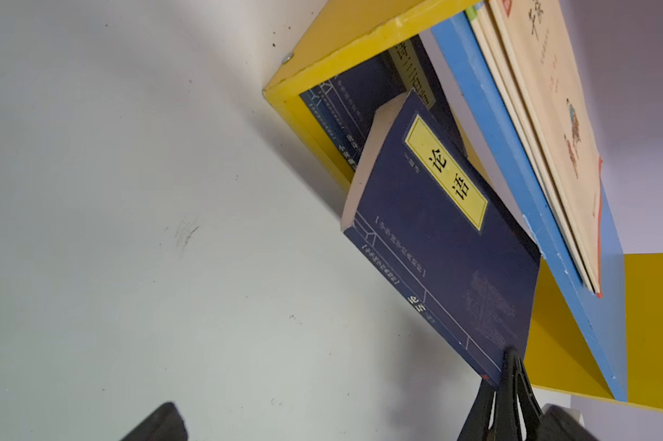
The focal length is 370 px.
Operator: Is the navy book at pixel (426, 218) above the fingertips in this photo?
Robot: yes
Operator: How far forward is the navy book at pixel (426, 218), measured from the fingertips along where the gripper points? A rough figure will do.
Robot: about 0.15 m
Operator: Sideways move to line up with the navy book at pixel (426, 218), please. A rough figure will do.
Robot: right 0.04 m
